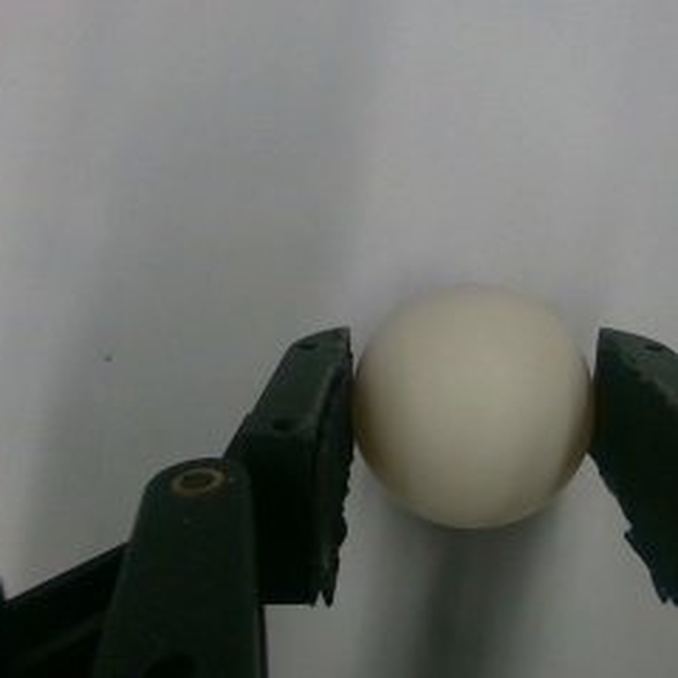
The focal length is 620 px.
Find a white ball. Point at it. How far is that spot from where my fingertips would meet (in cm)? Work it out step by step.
Where the fingertips would meet: pixel (473, 380), depth ≈ 11.4 cm
White ball: pixel (473, 382), depth ≈ 8.2 cm
Ahead = object depth − fingertip depth = 8.2 − 11.4 = -3.2 cm
Right of the fingertips ≈ -0.3 cm
Down from the fingertips ≈ -0.2 cm
Total distance = √(ahead² + right² + down²) = √((-3.2)² + (-0.3)² + (-0.2)²) = 3.2 cm
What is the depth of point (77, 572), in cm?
6.4
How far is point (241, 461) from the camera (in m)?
0.071
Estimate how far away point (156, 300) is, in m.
0.130
